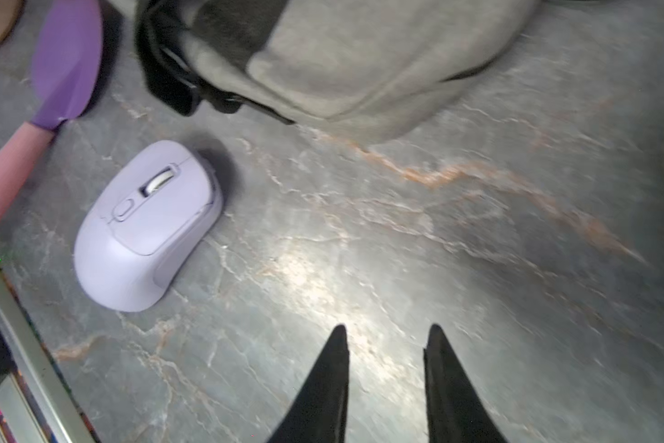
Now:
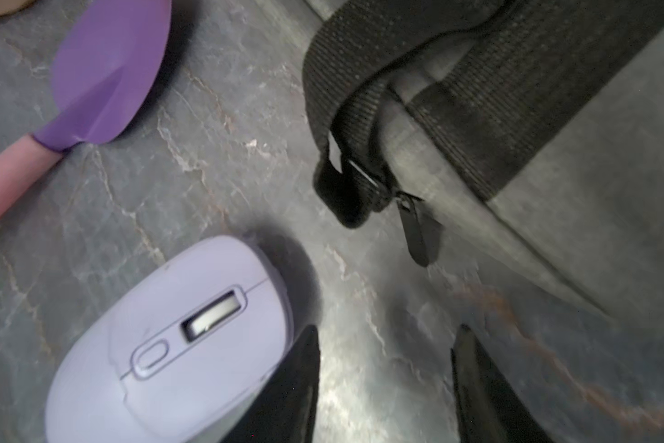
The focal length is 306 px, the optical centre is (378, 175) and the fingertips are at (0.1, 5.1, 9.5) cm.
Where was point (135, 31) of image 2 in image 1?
[81, 31]
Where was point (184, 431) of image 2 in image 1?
[155, 249]
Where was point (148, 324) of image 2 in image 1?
[120, 194]
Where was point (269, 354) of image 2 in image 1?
[199, 198]
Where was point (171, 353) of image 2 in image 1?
[135, 204]
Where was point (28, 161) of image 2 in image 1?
[31, 138]
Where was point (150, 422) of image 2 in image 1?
[132, 246]
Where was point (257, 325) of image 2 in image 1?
[188, 183]
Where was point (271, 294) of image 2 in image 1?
[195, 164]
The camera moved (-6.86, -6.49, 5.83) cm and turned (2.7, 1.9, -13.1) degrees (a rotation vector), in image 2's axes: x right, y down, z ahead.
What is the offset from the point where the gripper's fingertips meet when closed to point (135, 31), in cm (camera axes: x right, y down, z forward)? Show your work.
In image 1: (81, 31)
Lens distortion: small
Without the rotation = (81, 31) rotated by (-2.7, -1.9, 13.1) degrees = (108, -20)
Shift in y = -20 - 31 = -51 px
Pixels from centre = -20 - 175 = -195 px
Depth = (focal length * move down - pixels from centre * move ahead) / shift = (306 * (-6.49) - (-195) * 5.83) / (-51) = (-1985.94 - (-1136.85)) / (-51) = -849.09 / (-51) = 16.6 cm
Right of the camera ≈ -13.2 cm
Down from the camera ≈ -7.4 cm
From the fingertips = (right, down, depth) - fingertips = (-13.2, -7.4, 16.6) - (0.1, 5.1, 9.5) = (-13.3, -12.5, 7.1) cm
If I closed now, would that point be between the fingertips? no
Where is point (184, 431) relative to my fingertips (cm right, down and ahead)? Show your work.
In image 1: (155, 249)
Lens distortion: small
Without the rotation = (155, 249) rotated by (-2.7, -1.9, 13.1) degrees = (124, 211)
Shift in y = 211 - 431 = -220 px
Pixels from centre = 211 - 175 = 36 px
Depth = (focal length * move down - pixels from centre * move ahead) / shift = (306 * (-6.49) - 36 * 5.83) / (-220) = (-1985.94 - 209.88) / (-220) = -2195.82 / (-220) = 10.0 cm
Right of the camera ≈ -6.4 cm
Down from the camera ≈ 7.8 cm
From the fingertips = (right, down, depth) - fingertips = (-6.4, 7.8, 10.0) - (0.1, 5.1, 9.5) = (-6.5, 2.7, 0.5) cm
If I closed now, would that point be between the fingertips? no
